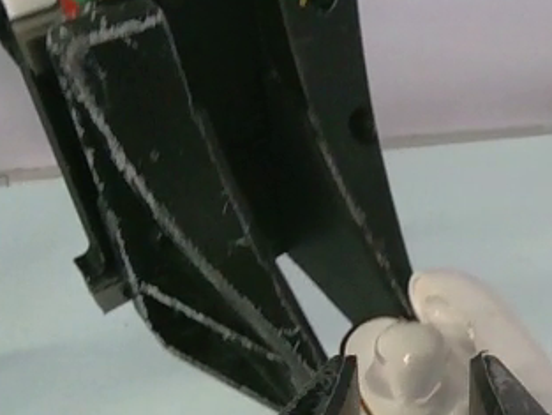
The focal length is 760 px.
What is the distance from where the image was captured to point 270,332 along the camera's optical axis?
17.7 cm

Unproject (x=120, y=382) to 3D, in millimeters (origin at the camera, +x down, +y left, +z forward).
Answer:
(131, 113, 585)

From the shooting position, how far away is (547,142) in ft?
2.646

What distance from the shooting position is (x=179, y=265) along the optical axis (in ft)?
0.664

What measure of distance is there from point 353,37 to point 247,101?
0.033m

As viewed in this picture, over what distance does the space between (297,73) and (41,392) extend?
46.4cm

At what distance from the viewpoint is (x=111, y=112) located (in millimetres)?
163

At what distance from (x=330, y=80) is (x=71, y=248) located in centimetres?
52.9

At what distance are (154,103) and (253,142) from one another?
46mm

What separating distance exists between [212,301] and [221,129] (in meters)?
0.043

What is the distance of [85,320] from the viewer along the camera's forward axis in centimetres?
62.4

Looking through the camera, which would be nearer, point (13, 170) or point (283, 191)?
point (283, 191)

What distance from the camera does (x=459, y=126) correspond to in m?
0.877

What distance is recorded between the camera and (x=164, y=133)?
168 mm

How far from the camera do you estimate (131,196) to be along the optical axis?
19.0 cm

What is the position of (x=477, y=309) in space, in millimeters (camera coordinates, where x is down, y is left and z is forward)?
(23, -45, 164)

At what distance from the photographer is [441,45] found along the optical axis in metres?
0.788

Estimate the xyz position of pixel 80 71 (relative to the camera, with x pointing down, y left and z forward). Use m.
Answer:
(-0.025, 0.036, 0.157)

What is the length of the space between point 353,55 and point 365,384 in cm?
7.7
